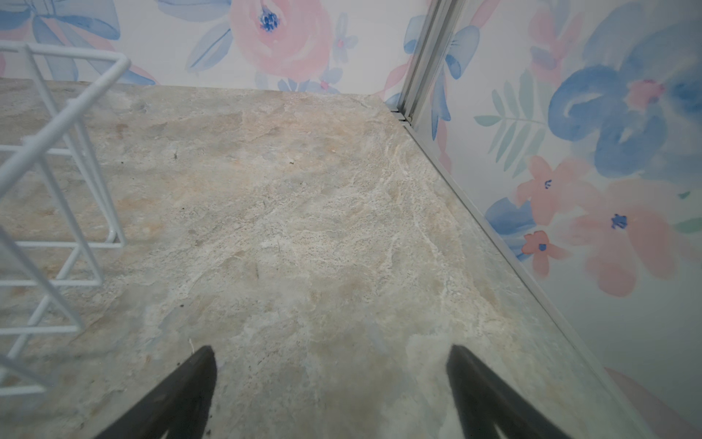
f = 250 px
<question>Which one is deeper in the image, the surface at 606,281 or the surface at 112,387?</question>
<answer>The surface at 606,281</answer>
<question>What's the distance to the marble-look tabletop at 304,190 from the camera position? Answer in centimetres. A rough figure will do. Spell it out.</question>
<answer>Twenty-six centimetres</answer>
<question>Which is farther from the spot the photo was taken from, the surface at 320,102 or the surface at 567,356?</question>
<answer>The surface at 320,102</answer>
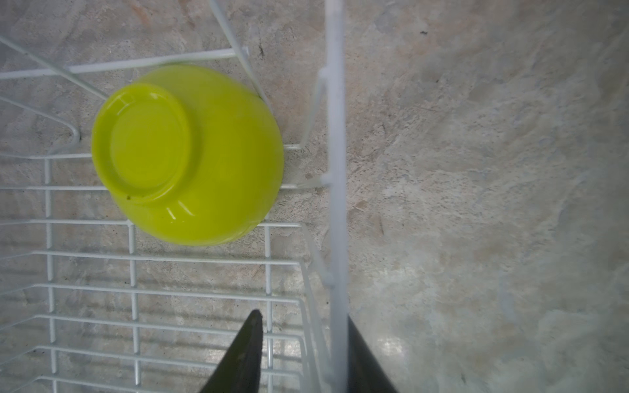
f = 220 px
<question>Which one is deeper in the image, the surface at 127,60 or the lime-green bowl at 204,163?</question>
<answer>The surface at 127,60</answer>
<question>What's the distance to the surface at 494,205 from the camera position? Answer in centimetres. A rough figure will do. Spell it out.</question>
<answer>Sixteen centimetres</answer>
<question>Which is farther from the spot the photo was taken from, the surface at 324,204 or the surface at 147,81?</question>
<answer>The surface at 324,204</answer>
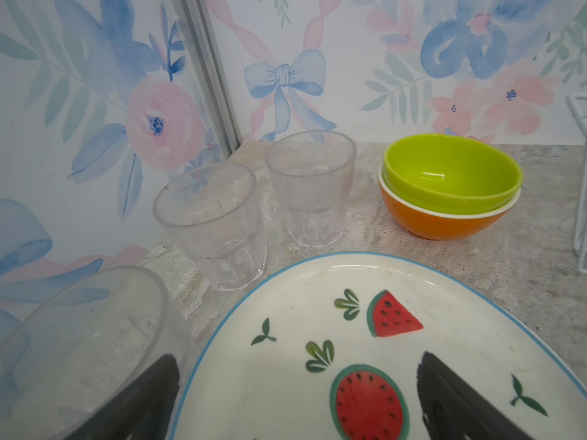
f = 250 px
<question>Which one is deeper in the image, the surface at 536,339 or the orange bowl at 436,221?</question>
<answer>The orange bowl at 436,221</answer>
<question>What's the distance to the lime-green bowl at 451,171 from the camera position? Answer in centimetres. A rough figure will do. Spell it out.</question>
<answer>Twenty-six centimetres</answer>
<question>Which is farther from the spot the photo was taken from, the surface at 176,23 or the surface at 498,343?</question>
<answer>The surface at 176,23</answer>
